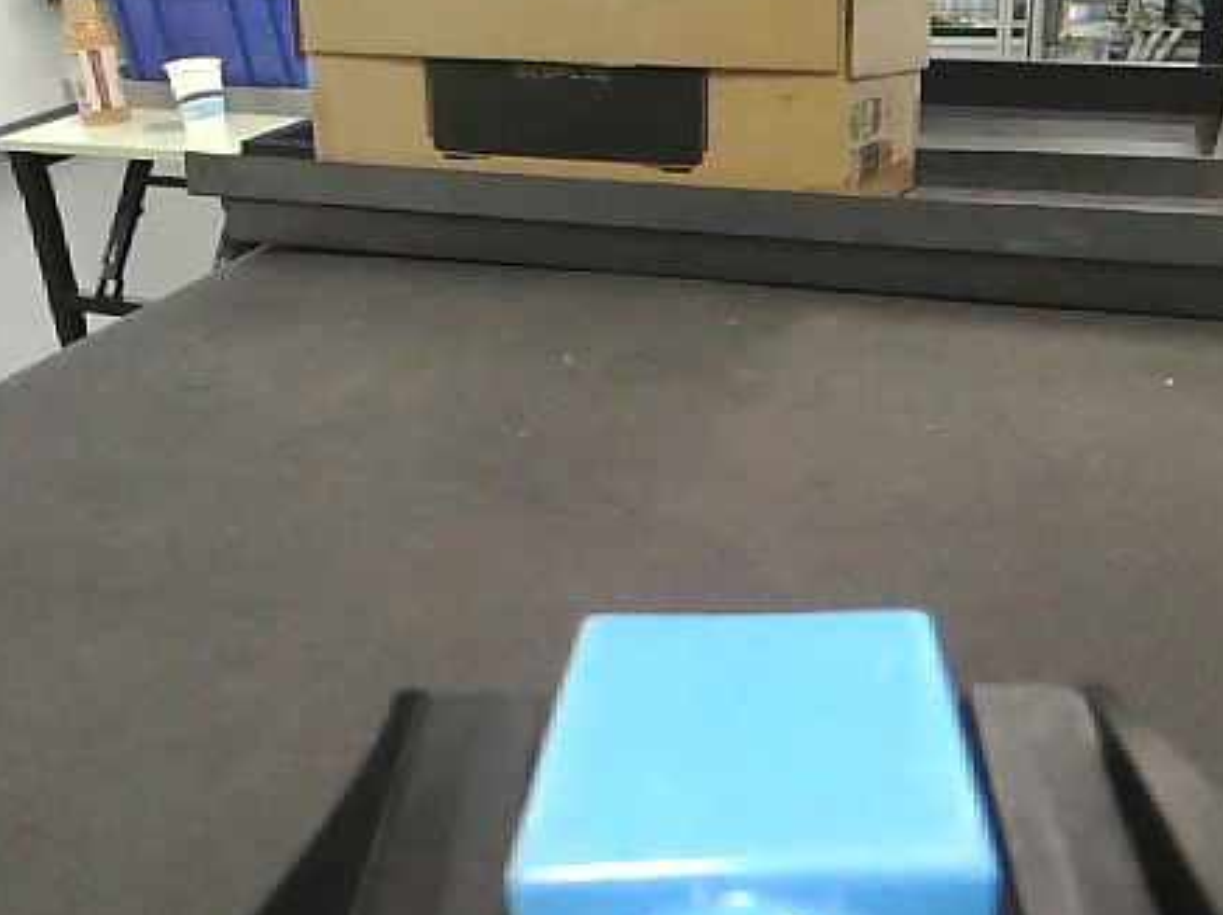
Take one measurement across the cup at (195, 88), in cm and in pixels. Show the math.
Real size ~ 8.7 cm
Edges: (191, 57), (201, 129)
Size in the image = sqrt((201 - 191)**2 + (129 - 57)**2) = 73 px
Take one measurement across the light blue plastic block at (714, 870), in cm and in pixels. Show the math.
Real size ~ 3.0 cm
Edges: (510, 870), (997, 870)
Size in the image = 997 - 510 = 487 px
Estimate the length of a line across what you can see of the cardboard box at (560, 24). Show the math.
Real size ~ 50.4 cm
Edges: (301, 14), (928, 39)
Size in the image = sqrt((928 - 301)**2 + (39 - 14)**2) = 627 px
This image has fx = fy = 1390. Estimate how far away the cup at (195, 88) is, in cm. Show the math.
Distance from the camera = focal length * real size / size in the image = 1390 * 8.7 / 73 = 165.7 cm
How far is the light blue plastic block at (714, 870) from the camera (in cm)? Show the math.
Distance from the camera = focal length * real size / size in the image = 1390 * 3.0 / 487 = 8.6 cm
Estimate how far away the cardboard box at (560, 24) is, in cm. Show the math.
Distance from the camera = focal length * real size / size in the image = 1390 * 50.4 / 627 = 111.7 cm
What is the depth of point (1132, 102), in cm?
173.4
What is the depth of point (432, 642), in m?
0.651
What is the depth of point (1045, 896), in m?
0.088
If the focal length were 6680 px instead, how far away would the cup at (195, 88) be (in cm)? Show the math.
Distance from the camera = focal length * real size / size in the image = 6680 * 8.7 / 73 = 796.1 cm
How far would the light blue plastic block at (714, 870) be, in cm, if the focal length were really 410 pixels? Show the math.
Distance from the camera = focal length * real size / size in the image = 410 * 3.0 / 487 = 2.5 cm
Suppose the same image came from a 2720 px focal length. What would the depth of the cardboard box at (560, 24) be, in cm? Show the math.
Distance from the camera = focal length * real size / size in the image = 2720 * 50.4 / 627 = 218.6 cm
